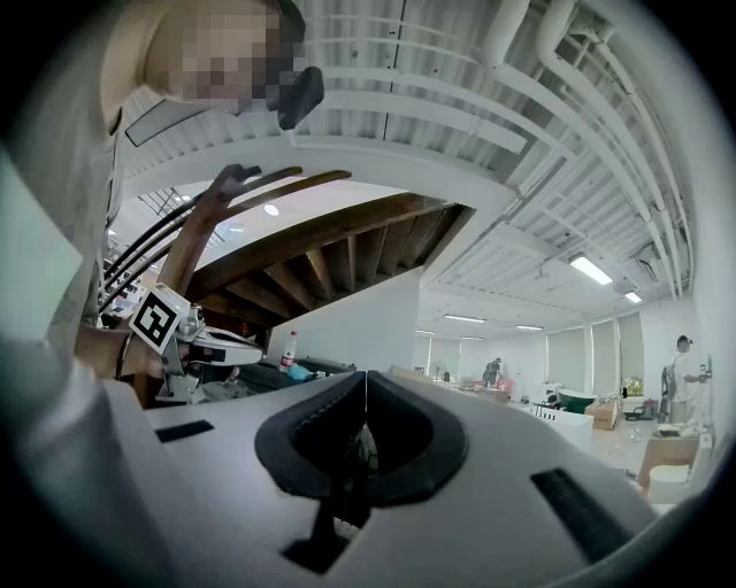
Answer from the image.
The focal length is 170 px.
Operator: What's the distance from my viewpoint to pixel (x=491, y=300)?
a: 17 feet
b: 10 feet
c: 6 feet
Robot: b
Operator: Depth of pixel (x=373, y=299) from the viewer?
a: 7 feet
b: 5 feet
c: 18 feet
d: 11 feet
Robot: a
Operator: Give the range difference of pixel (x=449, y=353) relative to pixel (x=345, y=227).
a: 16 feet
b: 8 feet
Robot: a
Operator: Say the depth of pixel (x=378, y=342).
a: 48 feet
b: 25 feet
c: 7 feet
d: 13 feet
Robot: c
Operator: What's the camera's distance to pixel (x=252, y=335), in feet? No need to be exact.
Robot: 6 feet
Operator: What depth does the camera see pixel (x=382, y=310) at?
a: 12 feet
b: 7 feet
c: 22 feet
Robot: b
